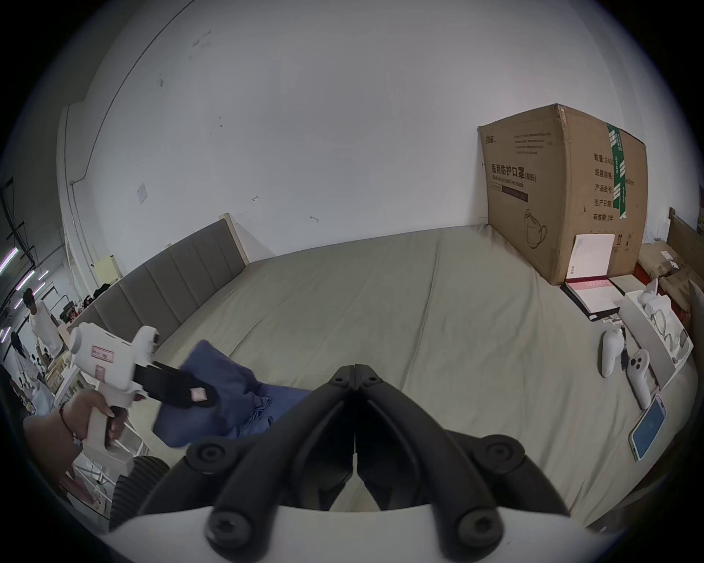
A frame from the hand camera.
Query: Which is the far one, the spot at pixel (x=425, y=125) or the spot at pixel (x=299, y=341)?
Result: The spot at pixel (x=425, y=125)
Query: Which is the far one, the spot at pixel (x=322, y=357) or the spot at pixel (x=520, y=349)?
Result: The spot at pixel (x=322, y=357)
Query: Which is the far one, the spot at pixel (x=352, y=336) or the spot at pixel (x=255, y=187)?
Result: The spot at pixel (x=255, y=187)
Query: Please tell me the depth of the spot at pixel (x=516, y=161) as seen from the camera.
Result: 49.0 cm
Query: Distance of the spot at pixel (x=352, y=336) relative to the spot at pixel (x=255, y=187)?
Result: 106.1 cm
